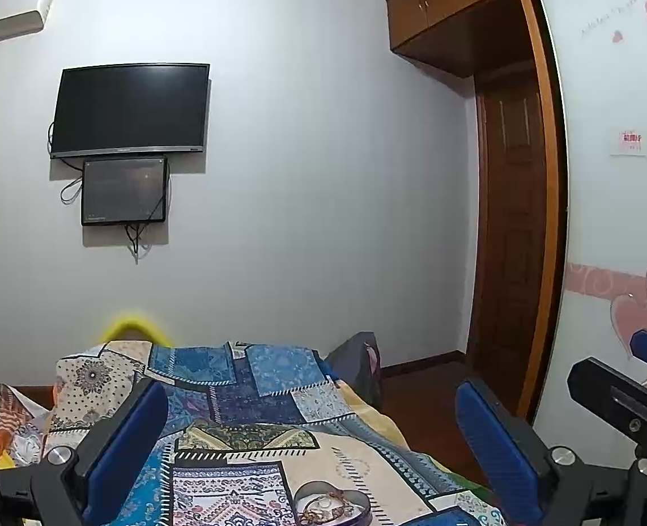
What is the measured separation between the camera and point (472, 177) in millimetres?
2188

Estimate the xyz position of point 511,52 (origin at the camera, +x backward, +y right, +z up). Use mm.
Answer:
(-1567, 1121, 1263)

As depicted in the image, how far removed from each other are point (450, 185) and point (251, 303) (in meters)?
1.46

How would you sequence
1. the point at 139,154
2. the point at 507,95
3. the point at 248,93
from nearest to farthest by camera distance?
the point at 139,154 < the point at 248,93 < the point at 507,95

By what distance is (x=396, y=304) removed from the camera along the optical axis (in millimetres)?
2062

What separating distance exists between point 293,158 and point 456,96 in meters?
1.32

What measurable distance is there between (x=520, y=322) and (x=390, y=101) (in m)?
1.53

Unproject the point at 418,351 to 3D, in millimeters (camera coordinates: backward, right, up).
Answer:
(-2201, 633, -581)

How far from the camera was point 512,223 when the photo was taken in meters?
1.90

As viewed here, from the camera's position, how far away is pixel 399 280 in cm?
204.9

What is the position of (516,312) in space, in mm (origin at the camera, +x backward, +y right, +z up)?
(-1865, 1175, -280)

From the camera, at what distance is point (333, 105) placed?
1743 mm

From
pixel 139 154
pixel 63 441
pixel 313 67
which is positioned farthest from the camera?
pixel 313 67

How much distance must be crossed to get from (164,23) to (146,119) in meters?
0.57

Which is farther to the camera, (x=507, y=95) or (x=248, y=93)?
(x=507, y=95)

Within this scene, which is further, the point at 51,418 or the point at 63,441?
the point at 51,418

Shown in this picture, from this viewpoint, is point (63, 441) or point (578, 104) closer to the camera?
point (63, 441)

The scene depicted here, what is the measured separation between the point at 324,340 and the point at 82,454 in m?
1.86

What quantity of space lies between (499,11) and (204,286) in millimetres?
1979

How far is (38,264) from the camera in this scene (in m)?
1.21

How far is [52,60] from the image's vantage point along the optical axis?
1.09 meters

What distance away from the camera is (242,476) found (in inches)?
17.40

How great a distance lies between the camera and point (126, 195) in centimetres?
130.8
